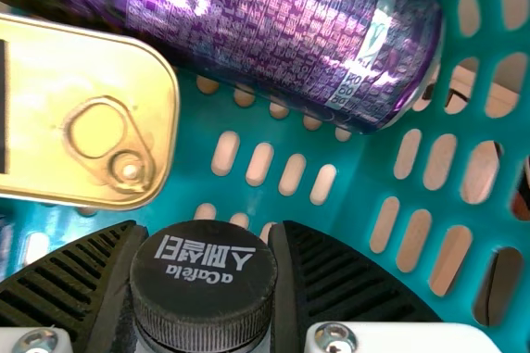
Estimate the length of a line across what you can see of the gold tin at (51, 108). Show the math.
True size: about 5.6 cm
Endpoints: (40, 201), (61, 26)
Size in the image = sqrt((61 - 40)^2 + (201 - 26)^2) = 176 px
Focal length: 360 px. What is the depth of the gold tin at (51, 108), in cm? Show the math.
Depth = focal length * true size / size in the image = 360 * 5.6 / 176 = 11.5 cm
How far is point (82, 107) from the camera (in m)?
0.117
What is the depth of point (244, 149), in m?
0.178
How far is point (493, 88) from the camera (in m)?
0.129
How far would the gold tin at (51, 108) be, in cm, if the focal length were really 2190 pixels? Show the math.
Depth = focal length * true size / size in the image = 2190 * 5.6 / 176 = 69.7 cm
